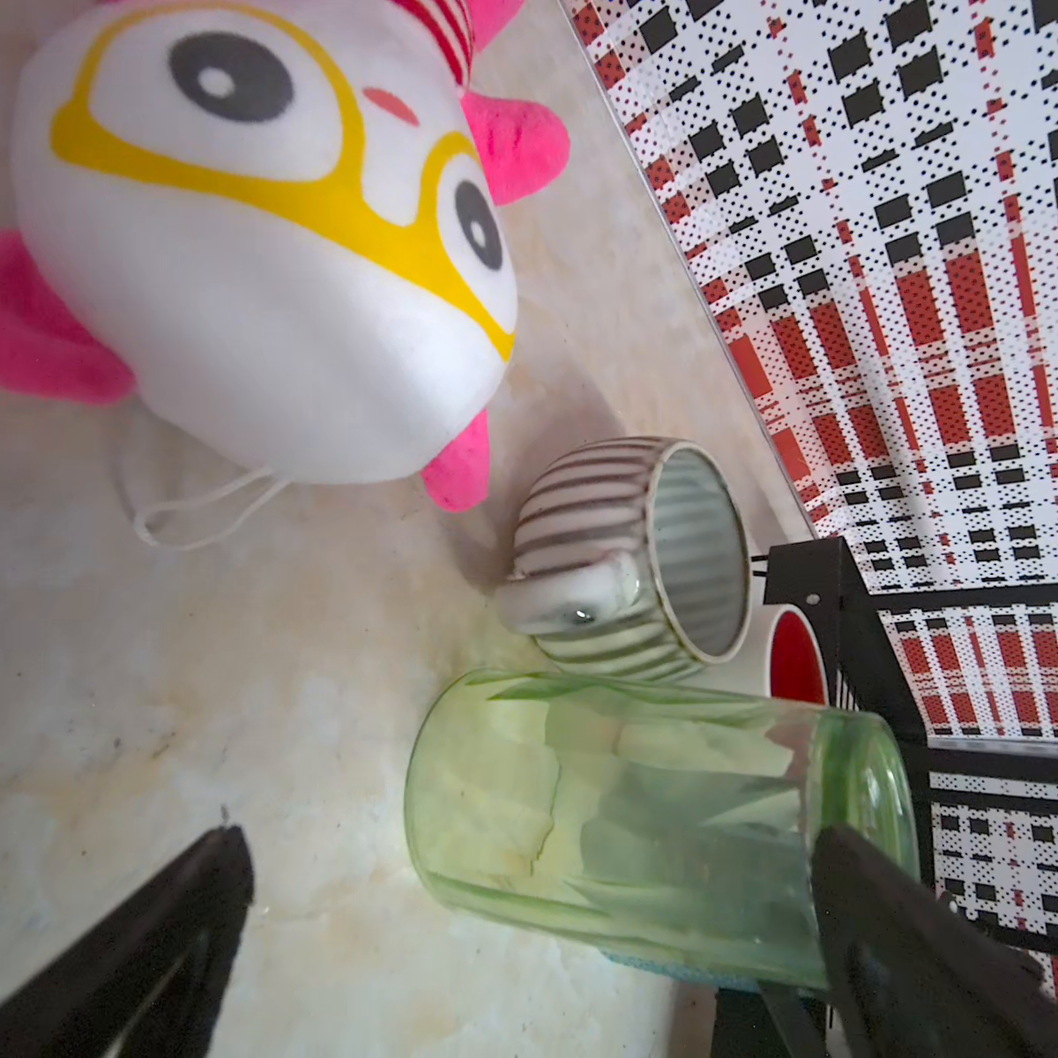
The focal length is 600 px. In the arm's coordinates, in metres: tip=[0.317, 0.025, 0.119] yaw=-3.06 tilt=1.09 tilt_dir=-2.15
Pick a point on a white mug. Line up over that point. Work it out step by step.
White mug: at (625, 589)
Spot straight below the gripper: (228, 806)
Gap right in the image ~ 0.092 m
Gap up in the image ~ 0.061 m
Image right, in the arm's axes = (cos(yaw), sin(yaw)) = (cos(-3.06), sin(-3.06)) = (-0.997, -0.082)
Image up, in the arm's axes = (-sin(yaw), cos(yaw)) = (0.082, -0.997)
Move = gap right * image right + gap up * image up = 0.092 * (-0.997, -0.082) + 0.061 * (0.082, -0.997) = (-0.087, -0.068) m
Goal = tip + move = (0.317, 0.025) + (-0.087, -0.068) = (0.230, -0.043) m
Length of the move = sqrt((-0.087)**2 + (-0.068)**2) = 0.110 m
Lined up to begin with (within 0.02 m)? 0.110 >= 0.02, so no
